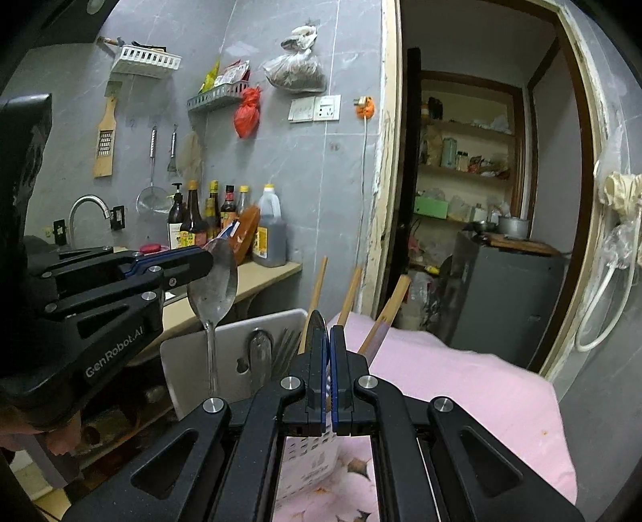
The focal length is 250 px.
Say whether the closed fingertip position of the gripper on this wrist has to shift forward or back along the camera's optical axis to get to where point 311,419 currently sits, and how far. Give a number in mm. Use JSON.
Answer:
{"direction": "back", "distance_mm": 63}

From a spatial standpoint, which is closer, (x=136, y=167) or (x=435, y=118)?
(x=136, y=167)

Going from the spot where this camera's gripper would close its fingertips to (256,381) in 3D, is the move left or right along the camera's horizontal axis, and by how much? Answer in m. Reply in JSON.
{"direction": "left", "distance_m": 0.053}

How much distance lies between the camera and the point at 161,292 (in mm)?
106

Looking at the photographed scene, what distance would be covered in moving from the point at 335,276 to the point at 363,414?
69.4 cm

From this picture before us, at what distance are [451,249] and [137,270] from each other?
1.95 m

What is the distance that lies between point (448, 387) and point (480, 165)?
1.79 m

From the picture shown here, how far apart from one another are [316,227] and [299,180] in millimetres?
157

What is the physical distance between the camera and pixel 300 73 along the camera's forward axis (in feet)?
1.76

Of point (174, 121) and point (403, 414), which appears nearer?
point (403, 414)

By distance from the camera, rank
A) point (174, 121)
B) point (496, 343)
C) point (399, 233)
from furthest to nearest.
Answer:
point (399, 233) > point (496, 343) > point (174, 121)

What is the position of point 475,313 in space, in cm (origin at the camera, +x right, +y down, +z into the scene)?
(65.2, 18.3, 90.6)

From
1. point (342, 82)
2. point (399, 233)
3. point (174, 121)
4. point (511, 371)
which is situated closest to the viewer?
point (511, 371)

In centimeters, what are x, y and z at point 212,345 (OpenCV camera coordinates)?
(-7.4, 5.0, 14.9)

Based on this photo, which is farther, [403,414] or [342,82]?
[342,82]

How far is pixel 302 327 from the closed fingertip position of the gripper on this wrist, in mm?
69

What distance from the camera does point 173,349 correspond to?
12.9 centimetres

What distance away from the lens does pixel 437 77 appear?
1.30m

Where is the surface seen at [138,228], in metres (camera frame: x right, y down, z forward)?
(-0.669, -0.153, 0.705)

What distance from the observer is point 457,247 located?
1.24 meters

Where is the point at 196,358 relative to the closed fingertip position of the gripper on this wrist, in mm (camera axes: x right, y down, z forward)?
(-85, 22, 13)

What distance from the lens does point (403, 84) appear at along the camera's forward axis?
0.57 metres

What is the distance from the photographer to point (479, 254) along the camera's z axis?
845 mm

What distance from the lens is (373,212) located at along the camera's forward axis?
2.178ft

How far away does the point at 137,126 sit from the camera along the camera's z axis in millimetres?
572

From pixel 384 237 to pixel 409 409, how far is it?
2.164 feet

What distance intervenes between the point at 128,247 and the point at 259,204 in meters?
0.52
